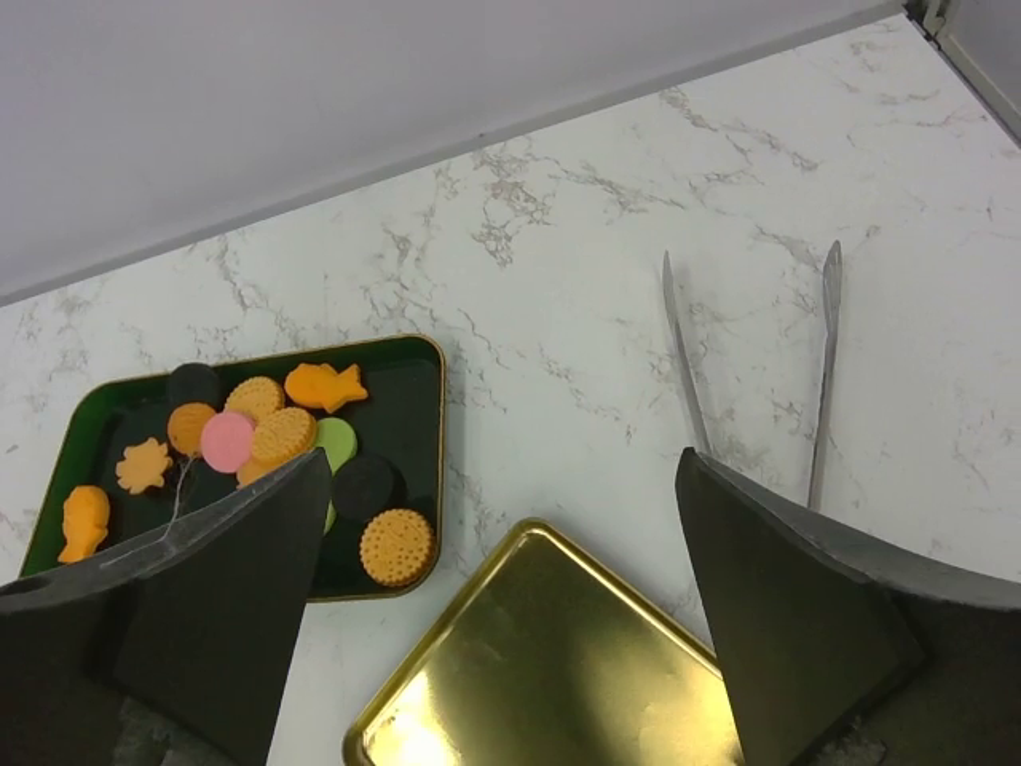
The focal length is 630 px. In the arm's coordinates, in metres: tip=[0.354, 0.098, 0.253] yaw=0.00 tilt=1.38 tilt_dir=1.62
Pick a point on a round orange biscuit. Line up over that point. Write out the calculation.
Round orange biscuit: at (399, 543)
Spot straight below the gripper: (609, 621)
Offset right in the image ≈ -0.125 m
Offset up in the image ≈ 0.049 m
Image right, in the arm's axes = (cos(yaw), sin(yaw)) = (cos(0.00), sin(0.00)) = (1.000, 0.000)
Image up, in the arm's axes = (-sin(yaw), cos(yaw)) = (0.000, 1.000)
Move = offset right × image right + offset up × image up = -0.125 × (1.000, 0.000) + 0.049 × (0.000, 1.000) = (-0.125, 0.049) m
Target = tip + move = (0.354, 0.098) + (-0.125, 0.049) = (0.229, 0.147) m
Distance to move = √((-0.125)² + 0.049²) = 0.134 m
Lined up before moving (within 0.02 m)? 0.134 ≥ 0.02, so no
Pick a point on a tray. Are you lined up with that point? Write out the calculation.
Tray: at (399, 423)
Spot straight below the gripper: (609, 621)
Offset right in the image ≈ -0.136 m
Offset up in the image ≈ 0.137 m
Image right, in the arm's axes = (cos(yaw), sin(yaw)) = (cos(0.00), sin(0.00)) = (1.000, 0.000)
Image up, in the arm's axes = (-sin(yaw), cos(yaw)) = (0.000, 1.000)
Move = offset right × image right + offset up × image up = -0.136 × (1.000, 0.000) + 0.137 × (0.000, 1.000) = (-0.136, 0.137) m
Target = tip + move = (0.354, 0.098) + (-0.136, 0.137) = (0.218, 0.235) m
Distance to move = √((-0.136)² + 0.137²) = 0.193 m
Lined up (within 0.02 m)? 0.193 ≥ 0.02, so no
